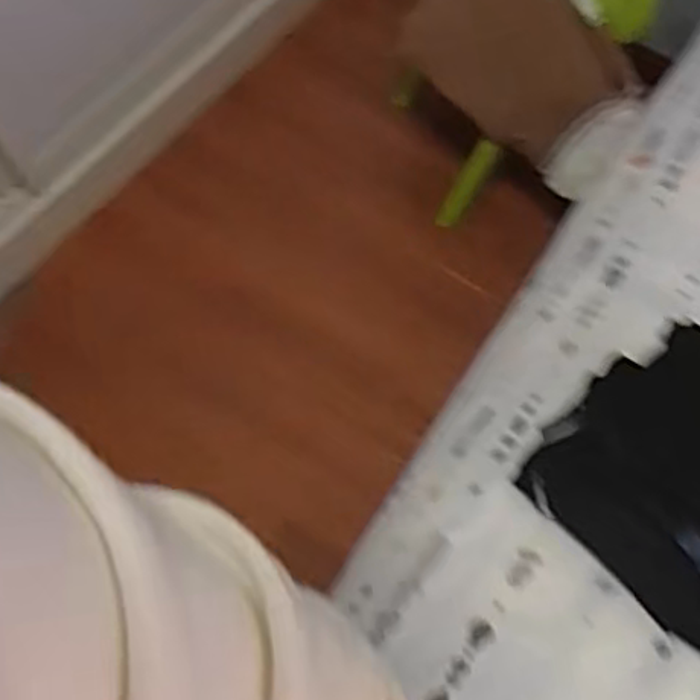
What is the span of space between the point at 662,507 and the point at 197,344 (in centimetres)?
94.8

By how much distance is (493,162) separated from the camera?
1422mm

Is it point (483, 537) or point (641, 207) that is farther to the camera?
point (641, 207)

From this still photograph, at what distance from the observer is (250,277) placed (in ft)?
4.935

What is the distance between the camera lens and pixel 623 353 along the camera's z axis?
0.789 metres

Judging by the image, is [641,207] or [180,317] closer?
[641,207]

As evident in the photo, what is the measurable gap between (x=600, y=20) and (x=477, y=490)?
85.6 cm

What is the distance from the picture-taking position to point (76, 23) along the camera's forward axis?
1363mm

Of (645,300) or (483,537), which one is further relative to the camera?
(645,300)

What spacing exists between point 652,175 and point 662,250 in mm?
91

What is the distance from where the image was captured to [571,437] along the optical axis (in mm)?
722

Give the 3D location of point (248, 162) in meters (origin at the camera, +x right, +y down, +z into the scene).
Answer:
(-0.159, -0.313, 1.540)

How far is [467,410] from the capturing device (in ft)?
2.738

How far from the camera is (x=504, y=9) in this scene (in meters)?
1.364

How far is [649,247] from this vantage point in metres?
0.845

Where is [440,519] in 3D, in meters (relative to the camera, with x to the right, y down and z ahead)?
(0.076, 0.134, 0.754)

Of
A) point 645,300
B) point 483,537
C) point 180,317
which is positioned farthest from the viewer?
point 180,317

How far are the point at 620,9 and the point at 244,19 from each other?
0.684 meters

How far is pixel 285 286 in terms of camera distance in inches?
59.01

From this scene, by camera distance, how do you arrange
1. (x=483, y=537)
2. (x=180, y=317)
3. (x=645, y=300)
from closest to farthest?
(x=483, y=537)
(x=645, y=300)
(x=180, y=317)

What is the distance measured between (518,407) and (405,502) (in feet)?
0.412

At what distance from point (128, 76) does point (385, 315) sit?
1.834ft

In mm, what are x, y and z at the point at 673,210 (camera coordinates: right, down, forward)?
(314, -135, 854)
